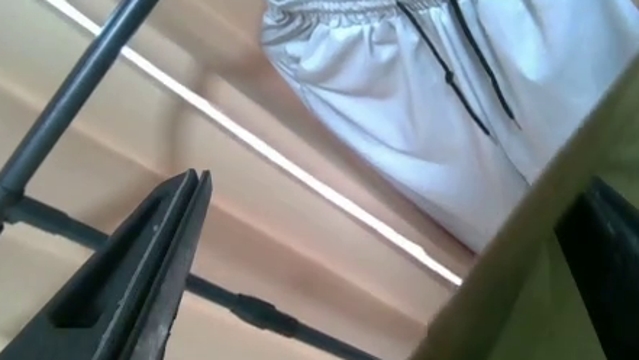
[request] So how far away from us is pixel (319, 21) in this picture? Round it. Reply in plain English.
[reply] The estimated depth of pixel (319, 21) from the camera is 53 cm.
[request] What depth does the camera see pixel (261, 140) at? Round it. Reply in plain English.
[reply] Measured from the camera, pixel (261, 140) is 68 cm away.
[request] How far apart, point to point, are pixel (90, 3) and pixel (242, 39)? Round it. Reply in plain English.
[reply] A straight line from pixel (90, 3) to pixel (242, 39) would be 19 cm long.
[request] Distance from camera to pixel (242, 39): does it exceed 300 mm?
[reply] Yes.
